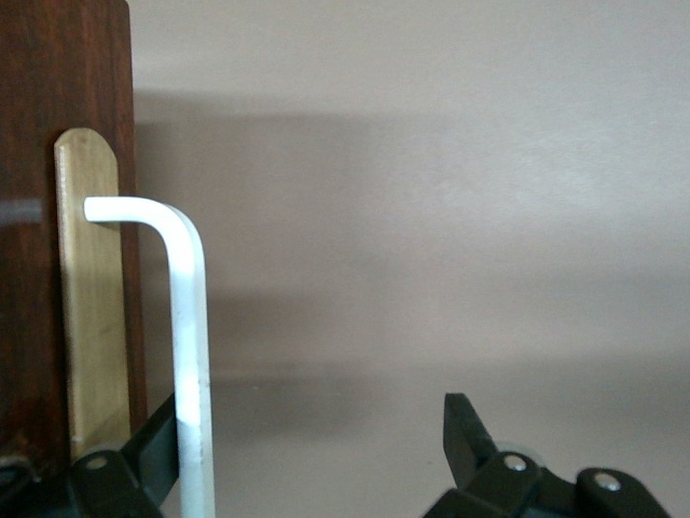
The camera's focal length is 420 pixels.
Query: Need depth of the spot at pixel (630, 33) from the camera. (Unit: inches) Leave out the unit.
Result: 10.2
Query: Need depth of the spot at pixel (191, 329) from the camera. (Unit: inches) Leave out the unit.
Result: 4.9
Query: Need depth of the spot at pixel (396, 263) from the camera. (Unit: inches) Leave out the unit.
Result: 10.6
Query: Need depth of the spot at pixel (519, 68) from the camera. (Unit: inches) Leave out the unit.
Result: 10.3
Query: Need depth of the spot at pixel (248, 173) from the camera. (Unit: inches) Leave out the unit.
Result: 10.6
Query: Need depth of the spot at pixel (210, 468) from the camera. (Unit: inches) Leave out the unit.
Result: 5.1
